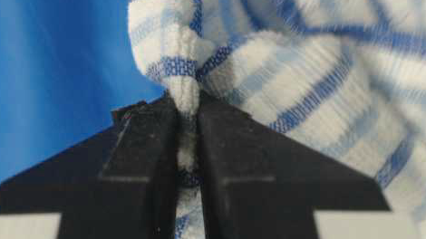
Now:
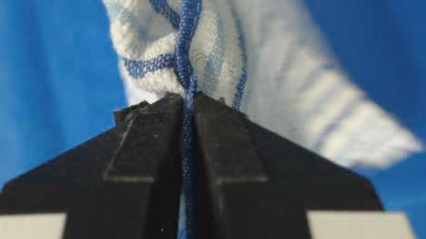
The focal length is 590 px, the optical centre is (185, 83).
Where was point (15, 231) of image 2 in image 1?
on the gripper
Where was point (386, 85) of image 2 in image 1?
out of view
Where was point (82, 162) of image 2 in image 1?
on the gripper
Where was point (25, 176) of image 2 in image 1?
on the gripper
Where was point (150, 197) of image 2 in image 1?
on the gripper
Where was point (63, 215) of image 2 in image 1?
on the gripper
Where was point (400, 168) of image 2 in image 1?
out of view
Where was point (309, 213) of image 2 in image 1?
on the gripper
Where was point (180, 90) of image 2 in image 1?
moved
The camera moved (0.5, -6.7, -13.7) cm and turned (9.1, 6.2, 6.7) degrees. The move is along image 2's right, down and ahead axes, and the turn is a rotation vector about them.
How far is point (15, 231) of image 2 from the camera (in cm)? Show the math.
Match in image 1: it moves with the camera, so can't triangulate
Depth by eye ≈ 7.8 cm
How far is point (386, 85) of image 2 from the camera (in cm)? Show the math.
Match in image 1: out of view, so can't triangulate
Depth by eye ≈ 35.7 cm
